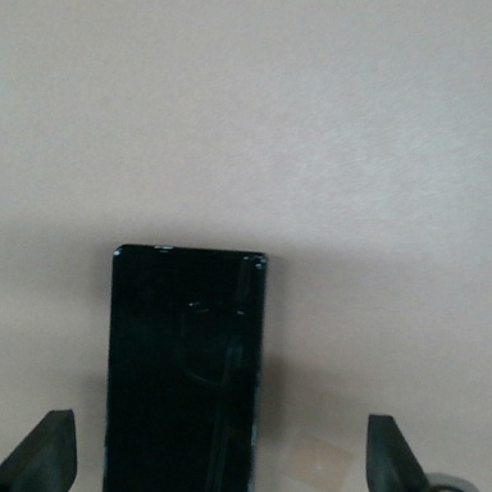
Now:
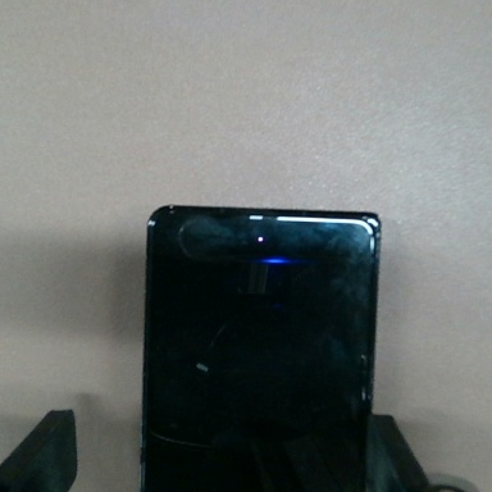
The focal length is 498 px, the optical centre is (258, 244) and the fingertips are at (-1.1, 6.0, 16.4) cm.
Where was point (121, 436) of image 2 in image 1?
[91, 384]
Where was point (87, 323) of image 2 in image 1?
[69, 290]
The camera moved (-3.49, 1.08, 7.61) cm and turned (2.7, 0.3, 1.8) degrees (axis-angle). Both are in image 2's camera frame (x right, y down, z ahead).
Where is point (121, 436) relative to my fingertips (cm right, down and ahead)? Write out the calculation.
Match in image 1: (91, 384)
Lens distortion: small
With the camera's turn undone = (91, 384) rotated by (-2.7, -0.3, -1.8) degrees = (91, 415)
Shift in x = 91 - 121 = -30 px
Pixels from centre = 91 - 258 = -167 px
Depth = (focal length * move right - pixels from centre * move ahead) / shift = (498 * (-3.49) - (-167) * 7.61) / (-30) = (-1738.02 - (-1270.87)) / (-30) = -467.15 / (-30) = 15.6 cm
Right of the camera = (x - centre x) * depth / focal length = (121 - 258) * 15.6 / 498 = -4.3 cm
Down from the camera = (y - centre y) * depth / focal length = (436 - 244) * 15.6 / 498 = 6.0 cm
Offset = (right, down, depth) - fingertips = (-4.3, 6.0, 15.6) - (-1.1, 6.0, 16.4) = (-3.2, 0.0, -0.8) cm
Between the fingers? maybe
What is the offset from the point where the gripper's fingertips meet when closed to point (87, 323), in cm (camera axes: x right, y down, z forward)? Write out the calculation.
Match in image 1: (69, 290)
Lens distortion: small, but the point shifts too little to triangulate reliably
Depth ~ 16.5 cm
Right of the camera = (x - centre x) * depth / focal length = (87 - 258) * 16.5 / 498 = -5.7 cm
Down from the camera = (y - centre y) * depth / focal length = (323 - 244) * 16.5 / 498 = 2.6 cm
Offset = (right, down, depth) - fingertips = (-5.7, 2.6, 16.5) - (-1.1, 6.0, 16.4) = (-4.6, -3.4, 0.1) cm
Between the fingers? no
